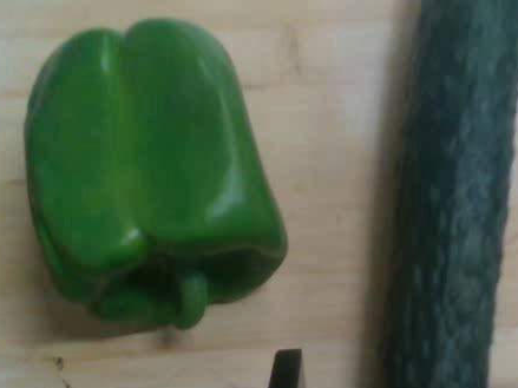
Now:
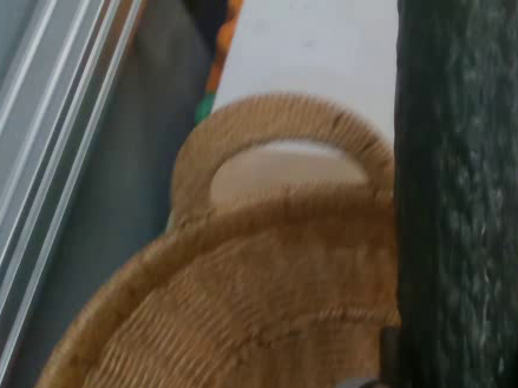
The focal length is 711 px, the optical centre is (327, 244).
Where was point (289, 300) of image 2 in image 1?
out of view
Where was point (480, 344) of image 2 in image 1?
moved
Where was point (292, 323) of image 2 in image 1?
out of view
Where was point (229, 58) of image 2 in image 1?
out of view
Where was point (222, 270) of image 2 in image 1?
out of view
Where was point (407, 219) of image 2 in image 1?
moved
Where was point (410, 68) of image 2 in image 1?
moved
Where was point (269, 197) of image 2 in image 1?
out of view
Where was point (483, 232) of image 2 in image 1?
moved
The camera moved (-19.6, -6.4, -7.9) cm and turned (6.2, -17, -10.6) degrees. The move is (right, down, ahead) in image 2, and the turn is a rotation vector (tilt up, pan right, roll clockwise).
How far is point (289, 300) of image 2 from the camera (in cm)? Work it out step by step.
In image 1: out of view, so can't triangulate
Depth by eye ≈ 37.2 cm
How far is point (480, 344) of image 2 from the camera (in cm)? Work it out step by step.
In image 1: it moved, so can't triangulate
Depth by eye ≈ 14.9 cm
